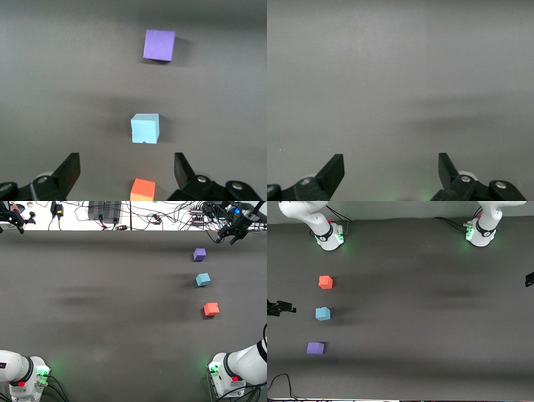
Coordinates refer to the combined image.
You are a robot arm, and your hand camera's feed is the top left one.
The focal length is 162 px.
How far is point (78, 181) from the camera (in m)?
0.55
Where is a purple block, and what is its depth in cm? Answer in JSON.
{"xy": [159, 45], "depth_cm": 34.7}
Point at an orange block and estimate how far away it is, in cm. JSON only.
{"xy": [143, 190], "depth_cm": 44.4}
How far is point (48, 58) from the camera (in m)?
0.49
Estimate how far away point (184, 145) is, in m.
0.44
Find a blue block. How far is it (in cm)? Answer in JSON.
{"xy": [144, 128], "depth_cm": 38.3}
